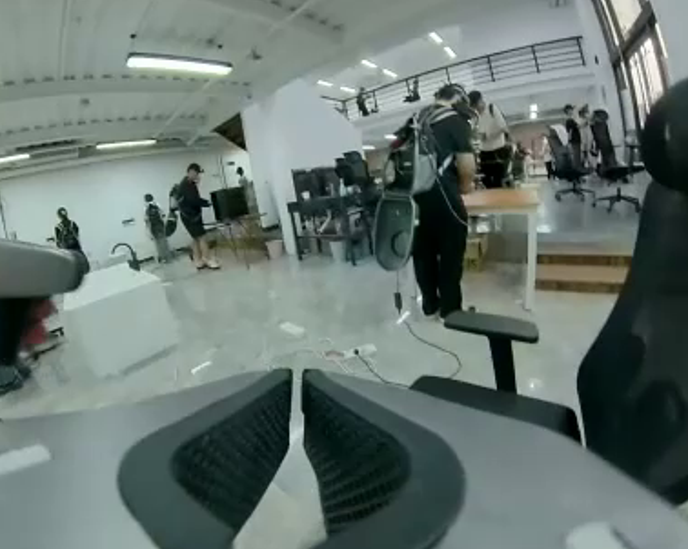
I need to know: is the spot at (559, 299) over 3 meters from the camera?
No.
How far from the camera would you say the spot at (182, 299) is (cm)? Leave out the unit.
299.1
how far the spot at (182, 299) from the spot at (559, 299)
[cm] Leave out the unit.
371.7
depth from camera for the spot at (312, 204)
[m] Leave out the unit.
3.409
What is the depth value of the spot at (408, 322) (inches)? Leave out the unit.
77.8
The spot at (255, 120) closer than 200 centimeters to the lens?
No.
